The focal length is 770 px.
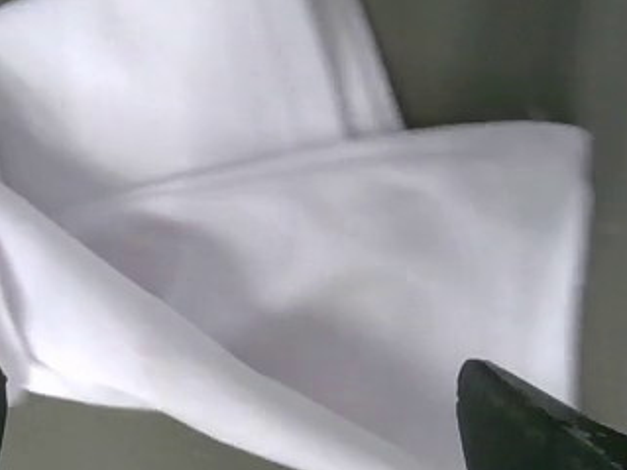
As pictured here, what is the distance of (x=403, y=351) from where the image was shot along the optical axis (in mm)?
213

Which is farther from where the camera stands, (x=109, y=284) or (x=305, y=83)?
(x=109, y=284)

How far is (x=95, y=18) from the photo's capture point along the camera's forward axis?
0.658ft

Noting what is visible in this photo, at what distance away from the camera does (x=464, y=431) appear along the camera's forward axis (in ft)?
0.48

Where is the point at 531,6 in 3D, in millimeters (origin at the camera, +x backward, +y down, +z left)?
(-180, -51, -49)

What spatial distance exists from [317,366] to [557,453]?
121 mm

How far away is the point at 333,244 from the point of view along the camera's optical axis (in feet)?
0.67

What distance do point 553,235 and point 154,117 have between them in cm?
10.6

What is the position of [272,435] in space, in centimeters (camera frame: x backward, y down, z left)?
(-20.7, 5.4, 1.1)

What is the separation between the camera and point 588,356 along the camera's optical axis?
0.20 m

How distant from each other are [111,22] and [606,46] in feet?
0.39

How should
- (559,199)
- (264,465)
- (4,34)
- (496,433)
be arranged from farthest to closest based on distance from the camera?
(264,465) > (4,34) > (559,199) > (496,433)

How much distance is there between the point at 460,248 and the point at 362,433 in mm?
58

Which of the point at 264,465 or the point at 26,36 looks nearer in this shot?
the point at 26,36

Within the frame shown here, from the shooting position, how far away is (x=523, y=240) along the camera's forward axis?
0.20 m

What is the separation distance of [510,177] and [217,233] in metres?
0.08

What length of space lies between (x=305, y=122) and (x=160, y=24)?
0.146 ft

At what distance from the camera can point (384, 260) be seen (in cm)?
20.5

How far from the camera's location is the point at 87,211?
0.22m

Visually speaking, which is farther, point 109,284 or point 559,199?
point 109,284

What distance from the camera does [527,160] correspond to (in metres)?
0.19

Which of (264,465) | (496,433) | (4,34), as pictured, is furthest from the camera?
(264,465)

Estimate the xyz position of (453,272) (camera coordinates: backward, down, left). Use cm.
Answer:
(-20.3, 1.0, -3.6)
